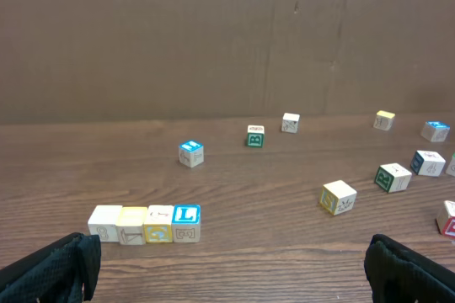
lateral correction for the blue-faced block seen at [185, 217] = Left.
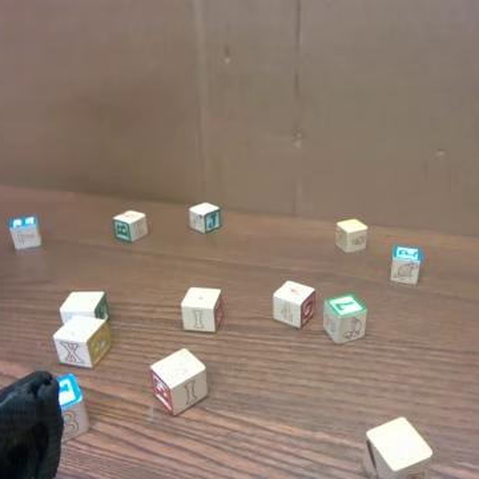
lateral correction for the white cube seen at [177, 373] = Left.
